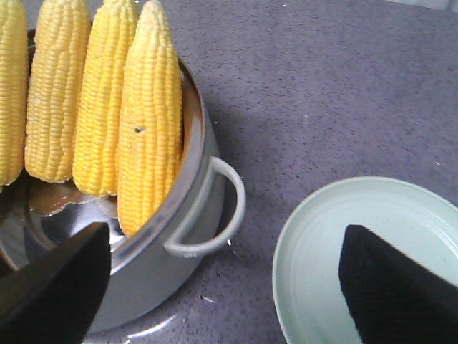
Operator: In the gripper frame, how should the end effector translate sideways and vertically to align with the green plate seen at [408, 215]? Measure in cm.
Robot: 17.0 right; 9.8 down
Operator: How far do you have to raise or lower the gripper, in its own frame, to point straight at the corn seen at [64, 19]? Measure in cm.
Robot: 7.3 up
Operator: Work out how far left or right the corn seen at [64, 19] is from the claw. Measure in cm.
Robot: 12.5 left
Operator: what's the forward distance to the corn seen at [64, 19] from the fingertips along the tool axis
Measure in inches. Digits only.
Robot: 7.8
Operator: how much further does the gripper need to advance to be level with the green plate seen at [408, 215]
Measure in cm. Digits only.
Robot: 19.3
